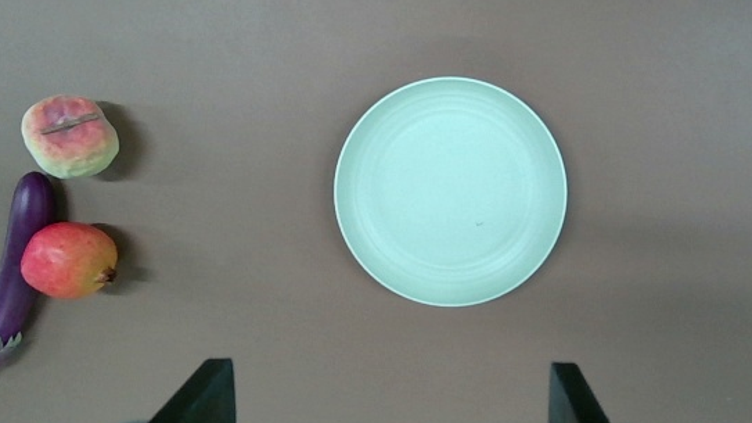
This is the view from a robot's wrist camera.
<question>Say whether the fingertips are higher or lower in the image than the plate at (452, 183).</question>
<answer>lower</answer>
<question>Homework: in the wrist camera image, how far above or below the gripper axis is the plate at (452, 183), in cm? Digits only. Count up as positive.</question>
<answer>+1.0</answer>
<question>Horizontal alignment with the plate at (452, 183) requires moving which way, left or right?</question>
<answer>right</answer>
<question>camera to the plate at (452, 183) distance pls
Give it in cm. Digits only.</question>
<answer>54.4</answer>
